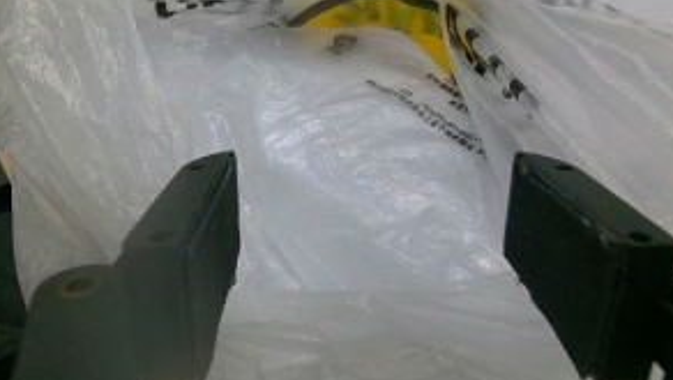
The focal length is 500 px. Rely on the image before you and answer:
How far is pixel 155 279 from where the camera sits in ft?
0.224

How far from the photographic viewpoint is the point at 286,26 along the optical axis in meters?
0.241

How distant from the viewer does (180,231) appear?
0.074 metres

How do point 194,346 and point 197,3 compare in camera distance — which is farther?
point 197,3

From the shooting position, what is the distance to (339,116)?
0.210 m

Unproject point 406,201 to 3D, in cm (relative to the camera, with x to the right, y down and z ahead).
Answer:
(2.5, 0.4, 17.9)

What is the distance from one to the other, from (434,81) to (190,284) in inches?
6.76

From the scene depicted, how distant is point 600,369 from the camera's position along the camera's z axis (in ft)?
0.249

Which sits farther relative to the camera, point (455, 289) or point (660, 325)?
point (455, 289)

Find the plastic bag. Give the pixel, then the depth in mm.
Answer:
[360, 180], 188 mm

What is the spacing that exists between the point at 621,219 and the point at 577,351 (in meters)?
0.022

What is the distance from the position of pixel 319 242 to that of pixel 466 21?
0.350ft

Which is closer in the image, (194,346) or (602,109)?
(194,346)

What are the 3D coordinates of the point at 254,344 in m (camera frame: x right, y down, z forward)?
(-0.023, 0.043, 0.142)

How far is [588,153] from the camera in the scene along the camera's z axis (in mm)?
186

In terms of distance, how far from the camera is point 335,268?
0.553 feet

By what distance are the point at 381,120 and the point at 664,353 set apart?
0.481 ft

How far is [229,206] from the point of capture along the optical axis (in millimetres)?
95
